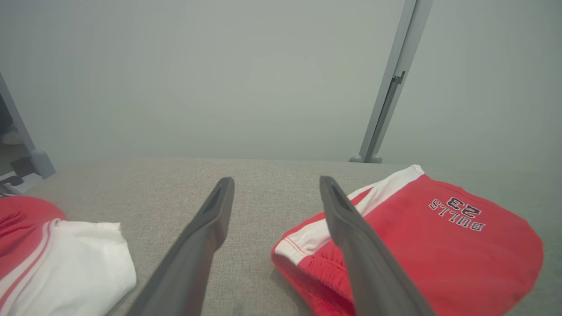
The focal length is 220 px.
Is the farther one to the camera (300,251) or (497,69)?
(497,69)

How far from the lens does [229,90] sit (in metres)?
0.564

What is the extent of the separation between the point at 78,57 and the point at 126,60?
0.360 ft

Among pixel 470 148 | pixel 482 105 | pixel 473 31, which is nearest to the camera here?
pixel 473 31

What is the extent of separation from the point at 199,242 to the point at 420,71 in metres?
0.736

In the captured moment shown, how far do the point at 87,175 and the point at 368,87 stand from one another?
65.3cm

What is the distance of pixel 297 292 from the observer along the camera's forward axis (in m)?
0.177

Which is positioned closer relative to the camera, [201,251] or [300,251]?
[201,251]

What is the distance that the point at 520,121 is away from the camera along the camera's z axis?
0.700 m

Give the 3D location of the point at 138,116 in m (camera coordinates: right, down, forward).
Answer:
(-0.386, -0.138, 0.569)

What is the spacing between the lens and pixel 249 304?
0.166m

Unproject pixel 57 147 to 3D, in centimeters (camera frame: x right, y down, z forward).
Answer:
(-64.1, -5.7, 58.5)

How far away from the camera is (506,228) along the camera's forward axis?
0.786 ft

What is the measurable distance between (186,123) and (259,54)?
270mm

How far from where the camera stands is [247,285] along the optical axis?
0.178 meters

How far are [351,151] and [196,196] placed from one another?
55.7 cm

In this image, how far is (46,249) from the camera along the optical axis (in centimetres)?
15.5

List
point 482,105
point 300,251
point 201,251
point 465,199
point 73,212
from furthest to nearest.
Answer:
point 482,105
point 465,199
point 73,212
point 300,251
point 201,251

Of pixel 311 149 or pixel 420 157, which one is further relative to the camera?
pixel 420 157

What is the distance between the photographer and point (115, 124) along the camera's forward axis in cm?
57.3

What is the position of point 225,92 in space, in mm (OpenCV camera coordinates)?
(-149, -198, 565)

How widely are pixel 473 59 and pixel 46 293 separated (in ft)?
3.029

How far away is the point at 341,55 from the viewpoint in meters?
0.550
